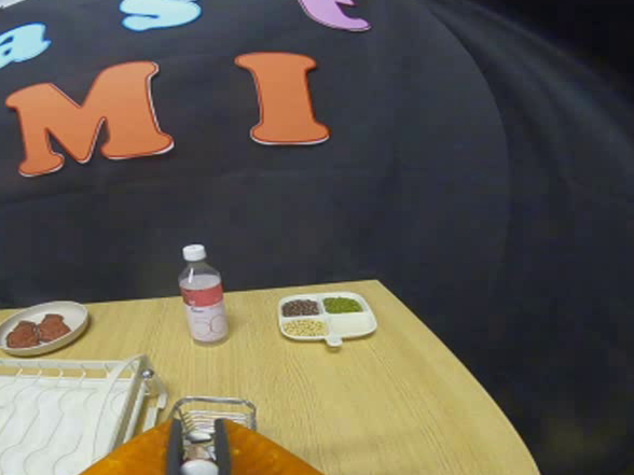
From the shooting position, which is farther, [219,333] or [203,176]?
[203,176]

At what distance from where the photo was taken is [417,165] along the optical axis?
74.6 centimetres

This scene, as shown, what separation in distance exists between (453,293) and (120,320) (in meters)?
0.767

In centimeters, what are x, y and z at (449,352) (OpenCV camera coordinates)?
(22.0, 18.5, 50.4)

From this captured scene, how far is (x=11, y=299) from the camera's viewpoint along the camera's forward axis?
0.605 metres

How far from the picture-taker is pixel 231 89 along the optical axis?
0.608 meters

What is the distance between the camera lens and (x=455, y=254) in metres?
0.823

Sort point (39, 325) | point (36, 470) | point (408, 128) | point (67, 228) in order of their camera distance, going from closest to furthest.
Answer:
point (36, 470)
point (39, 325)
point (67, 228)
point (408, 128)

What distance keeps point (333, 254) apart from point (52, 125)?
660 mm

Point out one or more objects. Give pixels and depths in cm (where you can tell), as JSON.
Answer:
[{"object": "small wire basket", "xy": [214, 407]}, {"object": "wooden table", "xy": [404, 418], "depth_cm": 37.6}, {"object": "white spoon", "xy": [197, 473]}, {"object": "white wire dish rack", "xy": [5, 418]}, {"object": "water bottle", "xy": [202, 297]}]

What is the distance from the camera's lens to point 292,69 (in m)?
0.625

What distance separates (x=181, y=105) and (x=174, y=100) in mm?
17

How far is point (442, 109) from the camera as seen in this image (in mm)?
723

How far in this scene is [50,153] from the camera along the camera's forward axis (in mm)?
550

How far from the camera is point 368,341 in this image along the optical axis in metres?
0.530

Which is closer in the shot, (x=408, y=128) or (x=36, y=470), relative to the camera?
(x=36, y=470)

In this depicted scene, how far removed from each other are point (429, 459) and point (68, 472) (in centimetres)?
40.5

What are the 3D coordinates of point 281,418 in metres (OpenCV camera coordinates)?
(-0.028, 0.243, 0.369)
